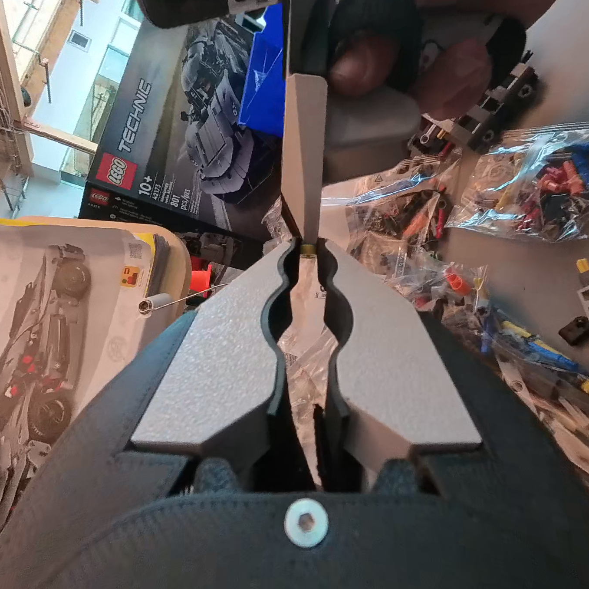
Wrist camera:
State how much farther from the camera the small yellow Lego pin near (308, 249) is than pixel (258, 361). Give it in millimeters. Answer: 59 mm
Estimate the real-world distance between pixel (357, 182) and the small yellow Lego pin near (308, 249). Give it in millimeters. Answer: 213 mm
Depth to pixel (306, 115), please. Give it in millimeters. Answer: 131 mm
